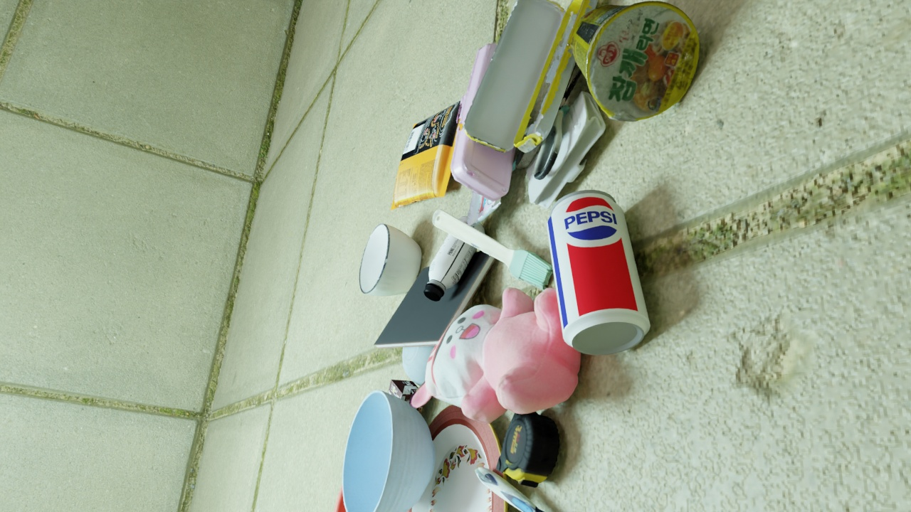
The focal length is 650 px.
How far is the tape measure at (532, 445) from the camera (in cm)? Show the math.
Opposite edges: (539, 414), (521, 484)
Actual size parallel to the image plane ≈ 6.8 cm
Size in pixels = √((539 − 521)² + (484 − 414)²) = 72 px
Depth = focal length × actual size ÷ size in pixels = 650 × 6.8 ÷ 72 = 61.4 cm
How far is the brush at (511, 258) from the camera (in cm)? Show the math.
Opposite edges: (431, 219), (550, 278)
Actual size parallel to the image plane ≈ 15.4 cm
Size in pixels = √((550 − 431)² + (278 − 219)²) = 133 px
Depth = focal length × actual size ÷ size in pixels = 650 × 15.4 ÷ 133 = 75.3 cm
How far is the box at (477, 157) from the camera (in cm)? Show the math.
Opposite edges: (495, 44), (466, 222)
Actual size parallel to the image plane ≈ 22.2 cm
Size in pixels = √((495 − 466)² + (222 − 44)²) = 180 px
Depth = focal length × actual size ÷ size in pixels = 650 × 22.2 ÷ 180 = 80.2 cm
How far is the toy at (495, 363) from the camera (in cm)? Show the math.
Opposite edges: (427, 362), (580, 361)
Actual size parallel to the image plane ≈ 15.4 cm
Size in pixels = √((580 − 427)² + (362 − 361)²) = 153 px
Depth = focal length × actual size ÷ size in pixels = 650 × 15.4 ÷ 153 = 65.4 cm
